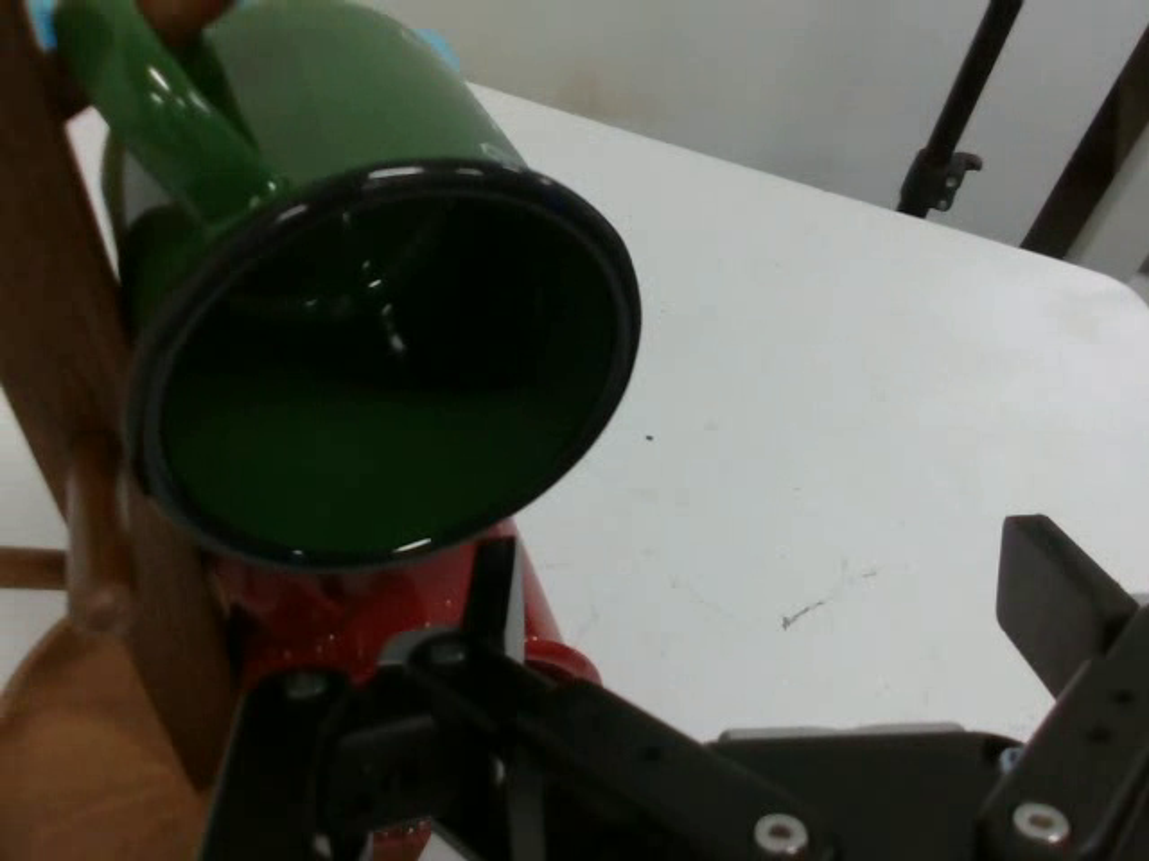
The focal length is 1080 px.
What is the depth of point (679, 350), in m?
0.50
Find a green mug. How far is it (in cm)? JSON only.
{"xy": [385, 318], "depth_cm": 24.6}
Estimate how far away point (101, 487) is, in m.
0.18
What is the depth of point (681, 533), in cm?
44.3
